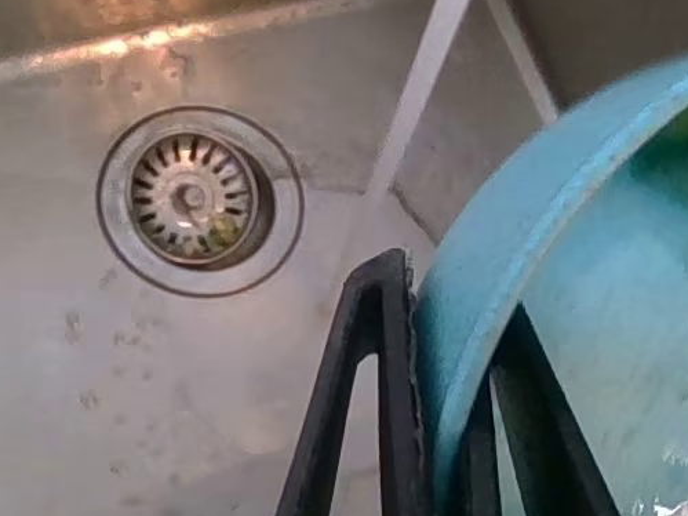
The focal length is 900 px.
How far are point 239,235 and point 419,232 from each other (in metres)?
0.110

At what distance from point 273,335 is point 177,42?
0.596 feet

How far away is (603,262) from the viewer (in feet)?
0.493

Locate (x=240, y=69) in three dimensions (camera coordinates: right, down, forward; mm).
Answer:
(-62, -112, 542)

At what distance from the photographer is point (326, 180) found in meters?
0.546

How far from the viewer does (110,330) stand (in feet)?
1.572

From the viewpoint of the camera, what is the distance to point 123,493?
44.8cm

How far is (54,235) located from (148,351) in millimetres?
82

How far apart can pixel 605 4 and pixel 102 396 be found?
36.1cm

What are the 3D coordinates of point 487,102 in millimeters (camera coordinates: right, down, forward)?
(93, -101, 594)

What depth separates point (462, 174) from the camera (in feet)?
1.862

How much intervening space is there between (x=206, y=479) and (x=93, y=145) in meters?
0.197

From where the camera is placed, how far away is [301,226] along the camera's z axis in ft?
1.743

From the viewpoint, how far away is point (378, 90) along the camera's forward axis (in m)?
0.568

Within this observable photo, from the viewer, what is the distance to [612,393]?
15.3cm

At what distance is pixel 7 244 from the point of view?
0.478m

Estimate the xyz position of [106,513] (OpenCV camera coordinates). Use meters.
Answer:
(-0.120, 0.130, 0.442)
